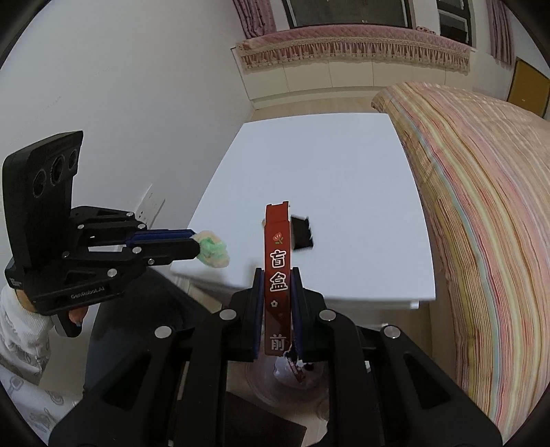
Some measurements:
* **estimated depth of point (x=303, y=383):** 0.492m.
* **farther object (point (x=389, y=143) | the flattened red box):** Point (x=389, y=143).
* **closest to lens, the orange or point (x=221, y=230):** No orange in view.
* **measured distance point (x=143, y=348) to point (x=310, y=184):** 0.289m.
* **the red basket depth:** Red basket not found.
